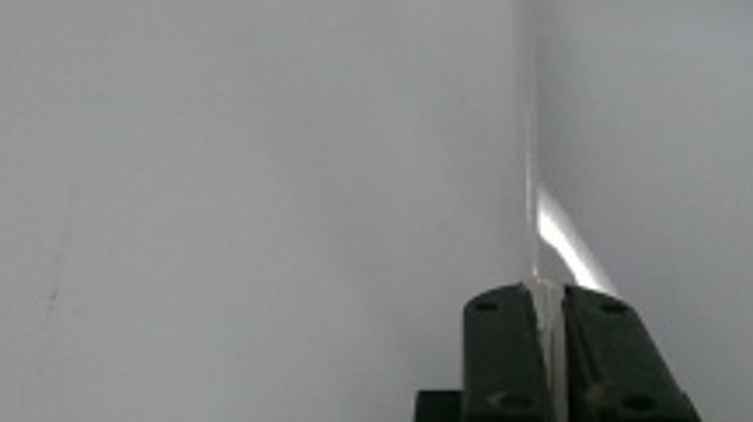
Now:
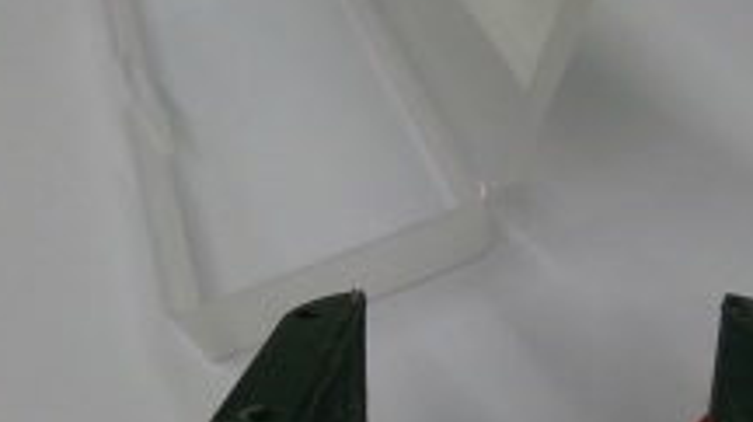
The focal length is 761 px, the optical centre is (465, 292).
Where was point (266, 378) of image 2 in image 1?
on the gripper
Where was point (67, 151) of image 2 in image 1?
out of view
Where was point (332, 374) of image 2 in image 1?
on the gripper
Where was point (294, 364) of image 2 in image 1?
on the gripper
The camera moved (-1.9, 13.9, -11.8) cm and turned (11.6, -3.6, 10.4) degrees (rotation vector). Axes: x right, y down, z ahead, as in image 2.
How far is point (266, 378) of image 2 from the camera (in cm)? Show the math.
Match in image 1: it moves with the camera, so can't triangulate
Depth by eye ≈ 7.8 cm
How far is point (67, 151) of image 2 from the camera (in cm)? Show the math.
Match in image 1: out of view, so can't triangulate
Depth by eye ≈ 21.6 cm
